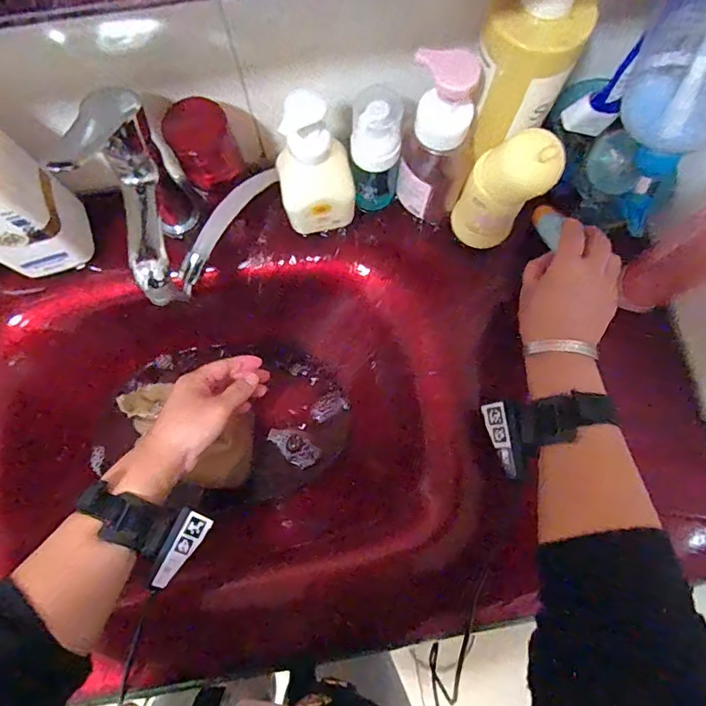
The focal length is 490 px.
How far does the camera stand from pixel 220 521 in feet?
1.767

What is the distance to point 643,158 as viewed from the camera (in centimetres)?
44.5

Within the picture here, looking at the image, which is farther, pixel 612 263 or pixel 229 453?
pixel 229 453

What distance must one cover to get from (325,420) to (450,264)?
235 millimetres

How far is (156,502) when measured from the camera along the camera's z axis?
40.8 centimetres

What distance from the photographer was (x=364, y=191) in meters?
0.504

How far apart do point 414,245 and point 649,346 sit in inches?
10.75

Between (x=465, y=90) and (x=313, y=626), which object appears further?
(x=313, y=626)

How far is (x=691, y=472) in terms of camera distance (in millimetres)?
496

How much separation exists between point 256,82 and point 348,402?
1.145ft

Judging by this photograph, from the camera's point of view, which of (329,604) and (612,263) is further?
(329,604)

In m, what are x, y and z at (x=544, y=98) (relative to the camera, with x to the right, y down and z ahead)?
(0.155, -0.206, 0.393)

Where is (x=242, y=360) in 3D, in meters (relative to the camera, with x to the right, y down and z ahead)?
(-0.114, 0.008, 0.500)

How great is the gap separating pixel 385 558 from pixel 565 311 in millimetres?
288

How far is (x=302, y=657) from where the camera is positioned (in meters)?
0.446

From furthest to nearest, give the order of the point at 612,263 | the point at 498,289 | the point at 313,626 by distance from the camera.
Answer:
the point at 498,289 > the point at 313,626 > the point at 612,263

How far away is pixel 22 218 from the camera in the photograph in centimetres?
42.8

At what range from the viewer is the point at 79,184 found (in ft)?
1.673

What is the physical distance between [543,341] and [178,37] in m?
0.376

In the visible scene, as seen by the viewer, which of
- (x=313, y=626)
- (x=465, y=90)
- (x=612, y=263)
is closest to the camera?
(x=465, y=90)

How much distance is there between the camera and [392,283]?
0.561m

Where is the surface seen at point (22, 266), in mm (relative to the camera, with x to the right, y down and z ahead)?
(-342, -89, 502)

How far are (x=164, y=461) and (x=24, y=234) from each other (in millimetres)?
250
